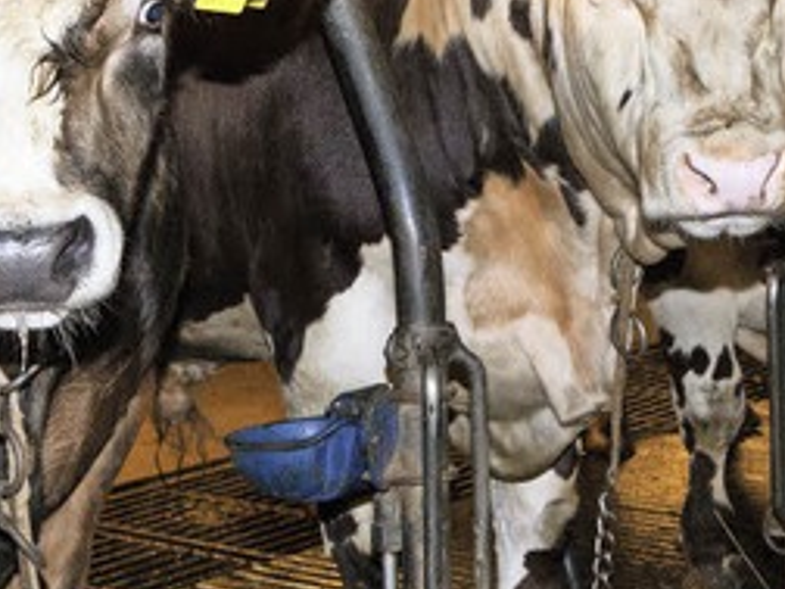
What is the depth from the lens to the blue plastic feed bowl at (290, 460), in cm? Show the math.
Edge pixels: (233, 466), (370, 451)
Actual size across the line of sight ≈ 22.7 cm
Apparent size = √((370 - 233)² + (466 - 451)²) = 138 px
Focal length ≈ 2150 px
Distance from the camera = focal length × actual size / apparent size = 2150 × 22.7 / 138 = 353.7 cm
